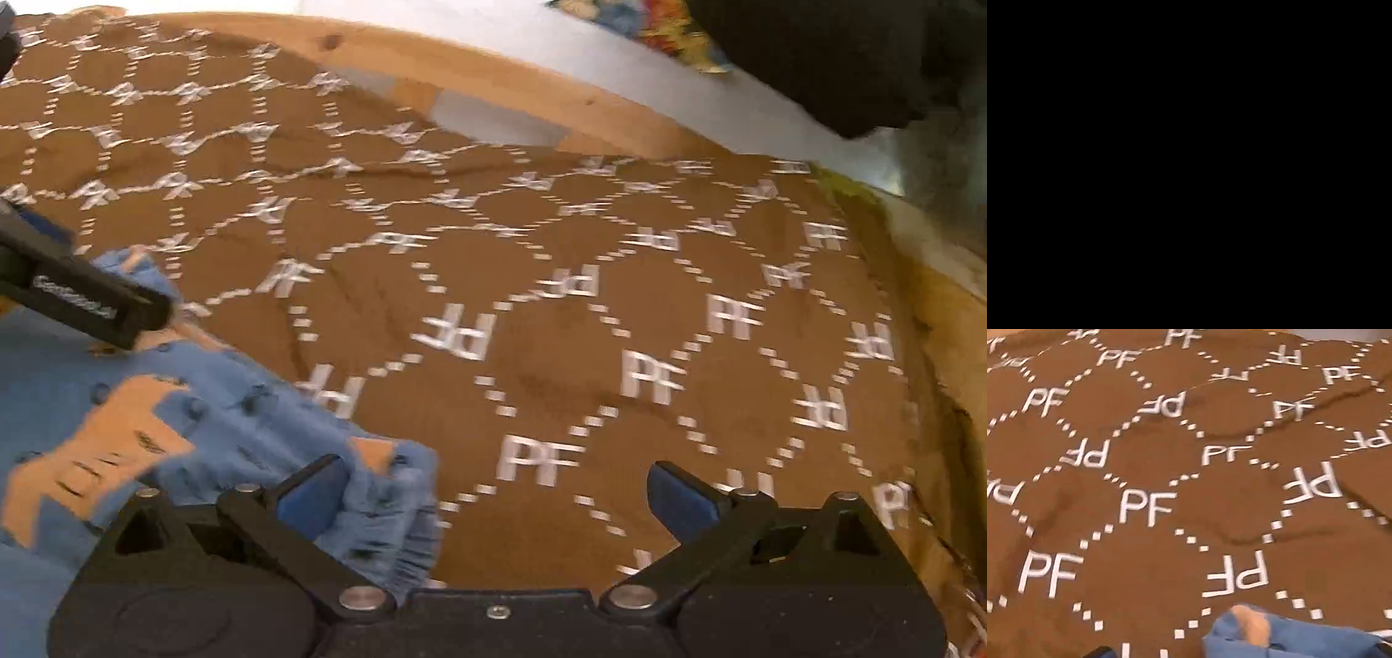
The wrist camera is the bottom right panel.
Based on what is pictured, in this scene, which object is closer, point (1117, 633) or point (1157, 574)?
point (1117, 633)

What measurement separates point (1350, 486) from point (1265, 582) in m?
0.073

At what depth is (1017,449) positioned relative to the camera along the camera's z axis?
0.262 m

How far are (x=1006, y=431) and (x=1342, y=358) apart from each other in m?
0.293

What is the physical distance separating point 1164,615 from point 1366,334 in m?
0.375

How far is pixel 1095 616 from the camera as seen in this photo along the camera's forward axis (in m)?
0.176

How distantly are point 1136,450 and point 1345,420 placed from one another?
152mm

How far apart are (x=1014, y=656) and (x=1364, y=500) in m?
0.191

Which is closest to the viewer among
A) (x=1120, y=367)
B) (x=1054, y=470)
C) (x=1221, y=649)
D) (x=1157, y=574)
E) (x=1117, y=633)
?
(x=1221, y=649)

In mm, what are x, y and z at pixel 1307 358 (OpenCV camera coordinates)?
(107, -132, 349)

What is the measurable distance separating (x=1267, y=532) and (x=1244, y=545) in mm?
14

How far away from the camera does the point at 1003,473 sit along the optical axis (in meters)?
0.242

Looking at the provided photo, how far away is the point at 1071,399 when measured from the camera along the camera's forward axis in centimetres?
29.9

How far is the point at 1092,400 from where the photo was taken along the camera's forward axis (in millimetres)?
299

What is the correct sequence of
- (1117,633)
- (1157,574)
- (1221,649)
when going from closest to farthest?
(1221,649)
(1117,633)
(1157,574)

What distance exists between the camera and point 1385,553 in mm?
173

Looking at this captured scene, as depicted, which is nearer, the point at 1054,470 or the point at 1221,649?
the point at 1221,649

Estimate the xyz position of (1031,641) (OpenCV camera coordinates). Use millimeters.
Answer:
(-75, 65, 163)

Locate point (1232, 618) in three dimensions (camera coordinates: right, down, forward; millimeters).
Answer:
(17, 49, 149)

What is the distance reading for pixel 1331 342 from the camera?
36.6 cm

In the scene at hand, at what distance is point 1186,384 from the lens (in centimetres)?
31.8

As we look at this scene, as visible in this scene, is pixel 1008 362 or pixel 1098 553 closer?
pixel 1098 553

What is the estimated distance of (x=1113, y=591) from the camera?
0.613ft
